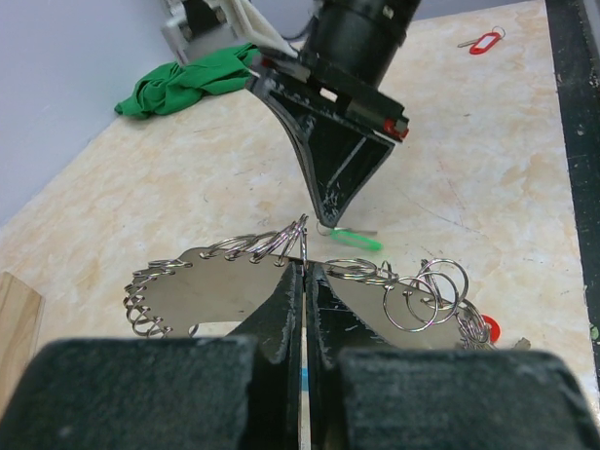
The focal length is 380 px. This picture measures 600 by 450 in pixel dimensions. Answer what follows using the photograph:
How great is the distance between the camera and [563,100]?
40.0 centimetres

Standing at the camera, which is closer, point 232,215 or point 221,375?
point 221,375

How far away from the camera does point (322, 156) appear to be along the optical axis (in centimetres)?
25.7

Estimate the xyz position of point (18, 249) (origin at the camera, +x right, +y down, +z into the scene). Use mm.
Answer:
(-371, 33, 500)

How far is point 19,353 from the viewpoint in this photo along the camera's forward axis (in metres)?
0.346

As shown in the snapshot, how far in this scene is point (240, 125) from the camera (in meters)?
0.549

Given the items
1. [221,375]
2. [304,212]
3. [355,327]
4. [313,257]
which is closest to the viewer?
[221,375]

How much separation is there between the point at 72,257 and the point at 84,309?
9.7 cm

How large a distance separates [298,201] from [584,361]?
265mm

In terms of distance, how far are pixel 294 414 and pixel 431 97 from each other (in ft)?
1.498

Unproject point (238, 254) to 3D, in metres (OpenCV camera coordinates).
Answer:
(-0.029, 0.014, 0.180)

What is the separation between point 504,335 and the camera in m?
0.242

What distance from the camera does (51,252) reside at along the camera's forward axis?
1.549ft

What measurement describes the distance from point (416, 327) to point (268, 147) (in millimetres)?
345

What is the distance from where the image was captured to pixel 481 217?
0.310 m

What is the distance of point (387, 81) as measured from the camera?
0.507m

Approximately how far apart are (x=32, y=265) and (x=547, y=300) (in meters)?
0.537

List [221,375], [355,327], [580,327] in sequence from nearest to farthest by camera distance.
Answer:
[221,375] < [355,327] < [580,327]

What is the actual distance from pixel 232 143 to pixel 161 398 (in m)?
0.508

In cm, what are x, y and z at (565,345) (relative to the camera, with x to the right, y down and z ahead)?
(16.2, 7.3, 22.8)

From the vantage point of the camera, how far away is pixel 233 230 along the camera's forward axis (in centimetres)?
39.4

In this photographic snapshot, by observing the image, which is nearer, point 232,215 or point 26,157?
point 232,215

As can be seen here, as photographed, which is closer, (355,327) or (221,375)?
(221,375)
